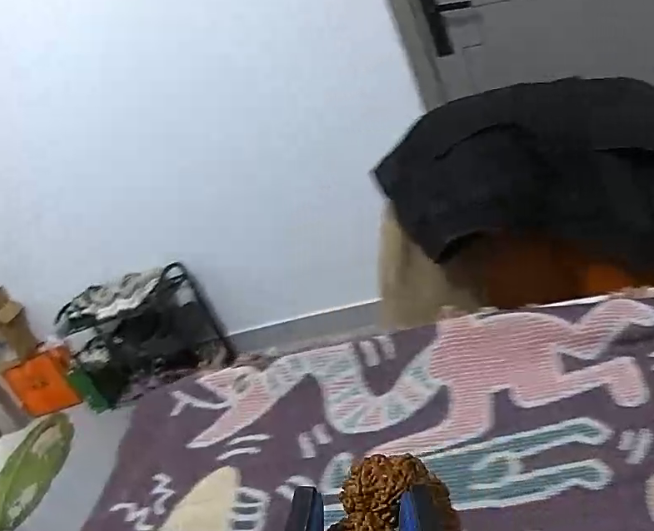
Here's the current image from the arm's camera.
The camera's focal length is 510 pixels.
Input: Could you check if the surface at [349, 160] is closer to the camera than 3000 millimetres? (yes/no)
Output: yes
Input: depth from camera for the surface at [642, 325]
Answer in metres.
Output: 0.385 metres
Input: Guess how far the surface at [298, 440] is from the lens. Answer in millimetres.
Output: 441 millimetres
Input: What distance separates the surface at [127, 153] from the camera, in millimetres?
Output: 1816 millimetres
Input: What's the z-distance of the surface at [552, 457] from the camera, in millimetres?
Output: 324 millimetres
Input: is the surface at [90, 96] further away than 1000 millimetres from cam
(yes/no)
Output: yes
